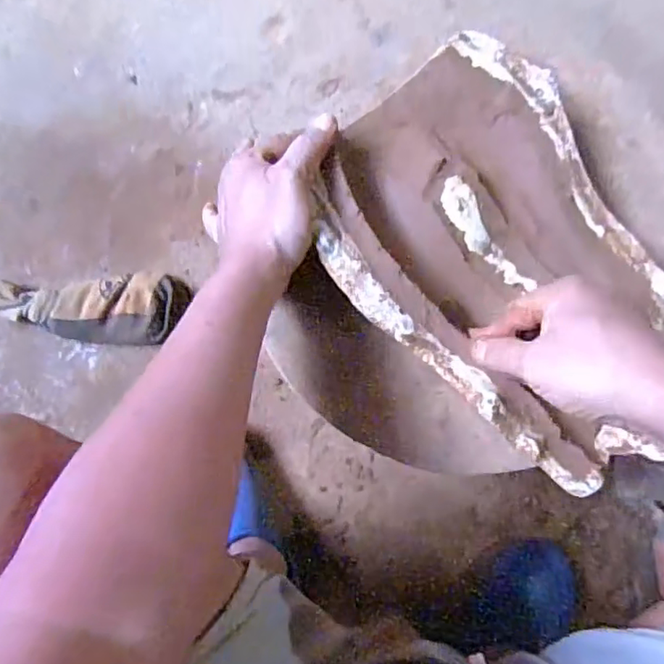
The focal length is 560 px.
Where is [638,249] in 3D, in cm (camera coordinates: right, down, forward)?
(24.4, -6.4, 46.7)

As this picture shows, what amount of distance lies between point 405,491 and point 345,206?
45.6cm

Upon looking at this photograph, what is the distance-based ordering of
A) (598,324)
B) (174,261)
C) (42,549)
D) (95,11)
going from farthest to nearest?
(95,11)
(174,261)
(598,324)
(42,549)

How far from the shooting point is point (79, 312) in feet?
2.241

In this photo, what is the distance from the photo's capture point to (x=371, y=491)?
0.730 metres

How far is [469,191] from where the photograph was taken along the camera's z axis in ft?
1.442

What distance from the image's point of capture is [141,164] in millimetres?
748

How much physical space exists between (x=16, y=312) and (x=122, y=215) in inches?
7.18

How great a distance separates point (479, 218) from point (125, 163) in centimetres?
51.6

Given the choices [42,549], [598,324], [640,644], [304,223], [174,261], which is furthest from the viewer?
[174,261]

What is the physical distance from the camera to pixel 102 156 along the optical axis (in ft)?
2.476

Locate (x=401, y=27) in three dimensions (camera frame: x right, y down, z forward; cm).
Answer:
(5.8, -26.3, 51.1)

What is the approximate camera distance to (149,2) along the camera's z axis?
791 mm

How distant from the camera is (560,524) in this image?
74.8cm

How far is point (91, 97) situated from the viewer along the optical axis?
765 millimetres

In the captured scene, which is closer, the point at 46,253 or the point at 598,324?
the point at 598,324

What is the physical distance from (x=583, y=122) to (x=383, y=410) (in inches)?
12.36

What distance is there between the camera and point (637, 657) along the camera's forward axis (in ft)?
1.398

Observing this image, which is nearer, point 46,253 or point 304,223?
point 304,223

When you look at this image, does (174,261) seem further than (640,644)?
Yes

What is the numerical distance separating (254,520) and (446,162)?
17.46 inches

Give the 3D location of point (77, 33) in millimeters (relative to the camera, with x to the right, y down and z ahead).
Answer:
(-349, -403, 779)

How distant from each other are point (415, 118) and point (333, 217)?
120 millimetres
